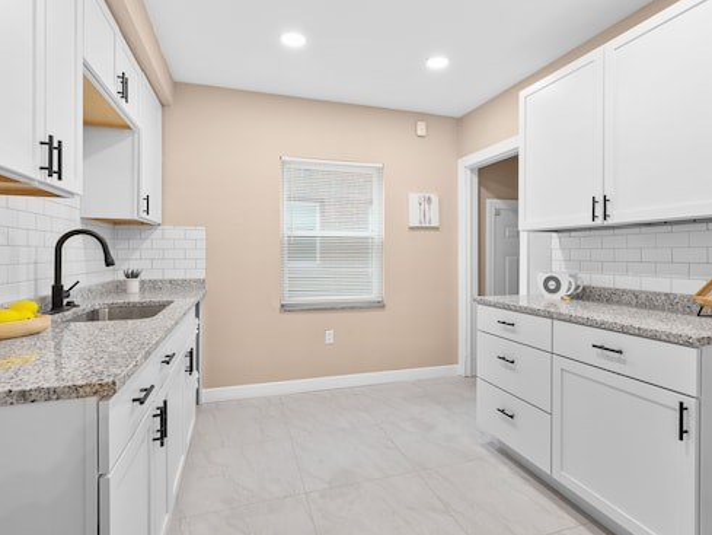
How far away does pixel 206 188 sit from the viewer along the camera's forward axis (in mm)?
3489

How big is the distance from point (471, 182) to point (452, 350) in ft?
5.47

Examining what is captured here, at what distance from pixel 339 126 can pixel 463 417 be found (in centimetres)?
264

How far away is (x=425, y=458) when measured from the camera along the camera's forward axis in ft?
8.23

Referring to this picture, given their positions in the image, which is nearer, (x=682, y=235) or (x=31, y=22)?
(x=31, y=22)

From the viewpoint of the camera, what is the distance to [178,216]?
11.3 ft

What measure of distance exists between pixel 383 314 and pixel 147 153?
232 centimetres

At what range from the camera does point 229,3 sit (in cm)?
233

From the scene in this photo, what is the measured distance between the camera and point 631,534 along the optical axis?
66.2 inches

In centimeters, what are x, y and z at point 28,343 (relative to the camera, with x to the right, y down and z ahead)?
(-101, 23, 136)

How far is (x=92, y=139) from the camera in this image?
8.43 ft

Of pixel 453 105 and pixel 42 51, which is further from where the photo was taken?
pixel 453 105

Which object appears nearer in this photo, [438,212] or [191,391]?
[191,391]

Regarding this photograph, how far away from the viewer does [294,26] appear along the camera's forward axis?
2563 millimetres

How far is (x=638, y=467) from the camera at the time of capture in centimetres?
162

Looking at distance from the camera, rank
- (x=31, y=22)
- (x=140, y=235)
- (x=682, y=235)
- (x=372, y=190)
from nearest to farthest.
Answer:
(x=31, y=22)
(x=682, y=235)
(x=140, y=235)
(x=372, y=190)

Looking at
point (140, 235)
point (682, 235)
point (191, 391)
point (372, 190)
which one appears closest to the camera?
point (682, 235)

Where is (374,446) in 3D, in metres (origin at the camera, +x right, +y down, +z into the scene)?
(0.12, 1.11, 2.67)

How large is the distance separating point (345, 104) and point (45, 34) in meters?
2.71

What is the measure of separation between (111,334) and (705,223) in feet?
8.41

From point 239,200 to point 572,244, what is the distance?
258cm

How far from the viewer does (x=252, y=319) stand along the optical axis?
3615mm

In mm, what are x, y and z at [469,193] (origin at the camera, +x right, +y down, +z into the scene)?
(1120, -732, 4086)
